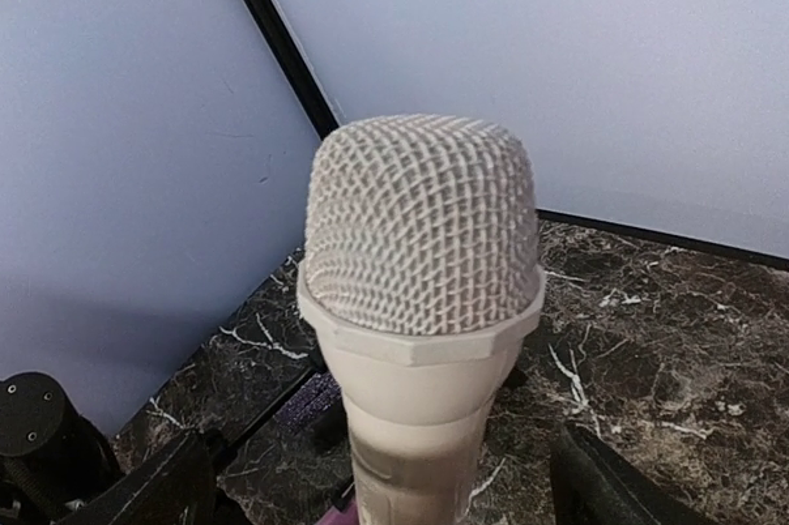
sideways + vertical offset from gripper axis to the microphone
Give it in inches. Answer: Right by 0.2 inches and up by 2.0 inches
